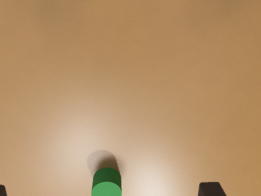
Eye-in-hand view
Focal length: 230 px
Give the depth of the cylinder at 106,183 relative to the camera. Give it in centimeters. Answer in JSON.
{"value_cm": 21.2}
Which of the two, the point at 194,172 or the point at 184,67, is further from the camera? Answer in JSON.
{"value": "point at 194,172"}
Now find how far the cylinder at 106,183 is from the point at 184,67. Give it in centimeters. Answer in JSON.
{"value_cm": 12.3}
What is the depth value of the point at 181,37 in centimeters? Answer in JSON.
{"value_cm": 18.7}
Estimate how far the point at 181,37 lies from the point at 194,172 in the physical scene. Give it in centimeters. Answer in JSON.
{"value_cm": 13.7}
